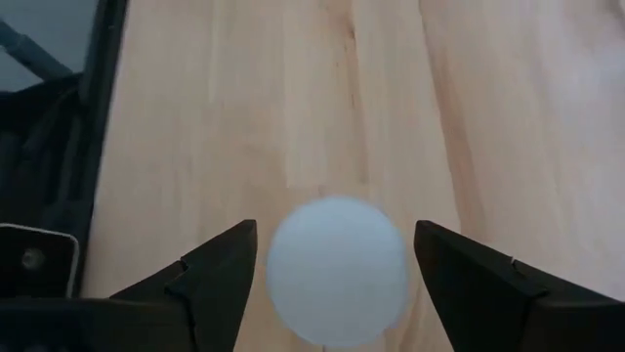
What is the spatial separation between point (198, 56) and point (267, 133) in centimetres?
6.8

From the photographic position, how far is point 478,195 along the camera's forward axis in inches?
6.59

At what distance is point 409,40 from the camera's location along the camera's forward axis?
7.85 inches

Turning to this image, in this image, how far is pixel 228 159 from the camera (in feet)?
0.56

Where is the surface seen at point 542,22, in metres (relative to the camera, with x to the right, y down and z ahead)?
(0.154, -0.102, 0.208)

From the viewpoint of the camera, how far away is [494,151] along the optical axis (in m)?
0.18

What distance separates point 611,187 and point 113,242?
26.2cm

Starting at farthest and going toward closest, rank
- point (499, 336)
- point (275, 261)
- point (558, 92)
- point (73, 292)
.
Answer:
1. point (558, 92)
2. point (73, 292)
3. point (275, 261)
4. point (499, 336)

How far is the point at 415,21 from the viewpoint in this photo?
20.5 cm

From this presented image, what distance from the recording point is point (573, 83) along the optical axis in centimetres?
19.3

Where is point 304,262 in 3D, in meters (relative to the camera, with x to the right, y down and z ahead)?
(-0.002, 0.024, 0.089)

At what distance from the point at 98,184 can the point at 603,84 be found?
0.30 m

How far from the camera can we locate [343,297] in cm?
8.6

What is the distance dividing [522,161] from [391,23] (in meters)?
0.12

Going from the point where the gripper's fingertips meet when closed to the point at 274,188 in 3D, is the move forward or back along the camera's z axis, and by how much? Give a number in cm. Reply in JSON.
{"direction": "forward", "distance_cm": 5.6}

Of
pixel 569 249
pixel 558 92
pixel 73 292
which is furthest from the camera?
pixel 558 92

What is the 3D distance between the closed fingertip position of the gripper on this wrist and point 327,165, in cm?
6.6

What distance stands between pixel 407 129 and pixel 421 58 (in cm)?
5.1

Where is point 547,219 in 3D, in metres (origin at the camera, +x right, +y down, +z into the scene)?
(0.124, 0.022, 0.165)

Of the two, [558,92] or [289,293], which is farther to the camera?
[558,92]

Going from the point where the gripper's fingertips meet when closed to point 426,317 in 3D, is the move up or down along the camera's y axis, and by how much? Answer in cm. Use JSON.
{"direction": "down", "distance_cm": 4.7}

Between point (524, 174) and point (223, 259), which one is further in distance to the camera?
point (524, 174)

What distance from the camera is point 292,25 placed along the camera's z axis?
0.20 metres

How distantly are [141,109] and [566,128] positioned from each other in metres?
0.24

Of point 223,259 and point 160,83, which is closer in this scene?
point 223,259

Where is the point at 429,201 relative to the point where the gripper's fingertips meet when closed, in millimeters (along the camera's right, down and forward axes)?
(52, -6, 56)

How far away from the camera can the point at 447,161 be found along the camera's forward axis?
0.567 feet
